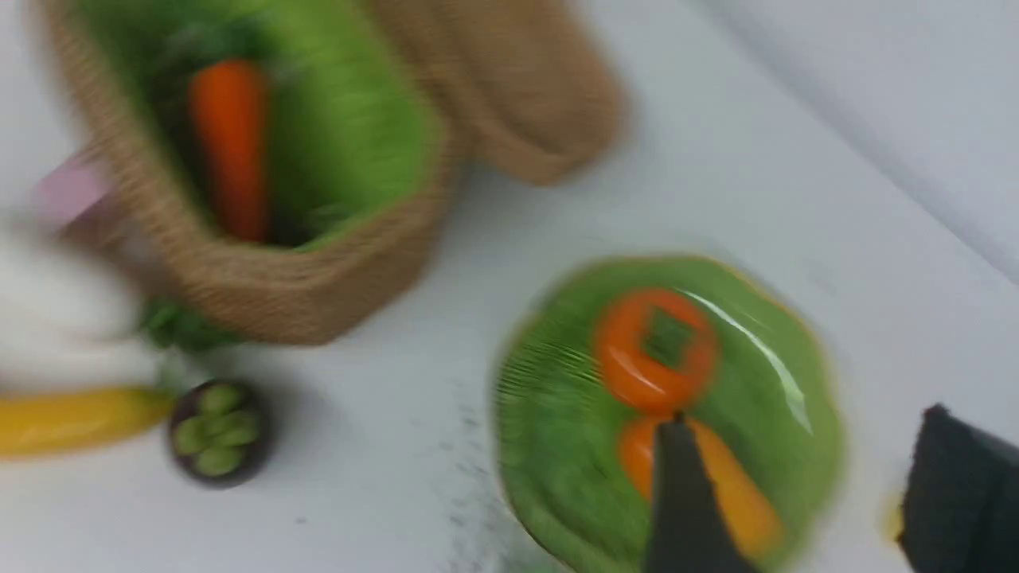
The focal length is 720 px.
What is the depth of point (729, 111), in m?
0.607
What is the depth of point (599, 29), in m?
0.617
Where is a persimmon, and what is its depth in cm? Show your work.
Position in the image: (656, 341)
Edges: (600, 322), (711, 377)
Size in the image = √((711 - 600)² + (377 - 322)²) = 124 px
Physical size ≈ 8.3 cm
Distance from the camera = focal length × physical size / size in the image = 720 × 8.3 / 124 = 48.2 cm
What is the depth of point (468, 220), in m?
0.541
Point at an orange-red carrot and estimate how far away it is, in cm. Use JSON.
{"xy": [228, 84], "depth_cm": 44.5}
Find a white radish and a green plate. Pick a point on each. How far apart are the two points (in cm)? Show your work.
White radish: at (65, 285), depth ≈ 43.6 cm
Green plate: at (766, 407), depth ≈ 52.3 cm
Offset in the image plane ≈ 45.8 cm
Depth offset = 52.3 - 43.6 = 8.7 cm
Straight-line distance = √(offset in the image plane² + depth offset²) = √(45.8² + 8.7²) = 46.6 cm
